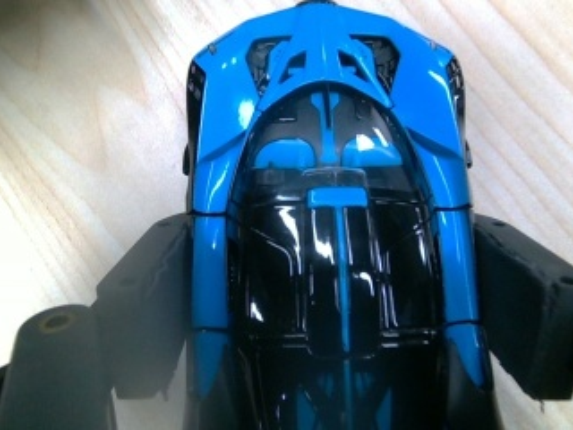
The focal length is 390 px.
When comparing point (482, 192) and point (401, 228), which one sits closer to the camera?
point (401, 228)

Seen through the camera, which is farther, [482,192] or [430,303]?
[482,192]

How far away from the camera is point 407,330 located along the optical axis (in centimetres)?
7.5

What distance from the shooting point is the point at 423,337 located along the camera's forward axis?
0.246ft

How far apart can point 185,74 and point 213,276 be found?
2.91 inches

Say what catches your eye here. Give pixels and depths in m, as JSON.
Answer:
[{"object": "car", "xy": [333, 223], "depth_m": 0.076}]

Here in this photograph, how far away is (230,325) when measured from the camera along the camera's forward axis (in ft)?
0.248

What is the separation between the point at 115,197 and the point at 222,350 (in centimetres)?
6.2

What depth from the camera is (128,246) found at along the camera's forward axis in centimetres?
11.0

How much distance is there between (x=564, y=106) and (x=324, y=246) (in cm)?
9.6

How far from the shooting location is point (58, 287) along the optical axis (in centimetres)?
10.7

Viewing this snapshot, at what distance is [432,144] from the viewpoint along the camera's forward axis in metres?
0.081

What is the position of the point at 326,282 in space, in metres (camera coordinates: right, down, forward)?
(0.008, 0.013, 0.074)

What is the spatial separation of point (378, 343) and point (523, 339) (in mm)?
25

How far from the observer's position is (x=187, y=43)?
0.406 ft

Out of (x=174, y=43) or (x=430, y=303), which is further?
(x=174, y=43)

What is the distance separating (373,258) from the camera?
0.247 feet

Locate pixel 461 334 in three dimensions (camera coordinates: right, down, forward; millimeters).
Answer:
(33, 23, 74)
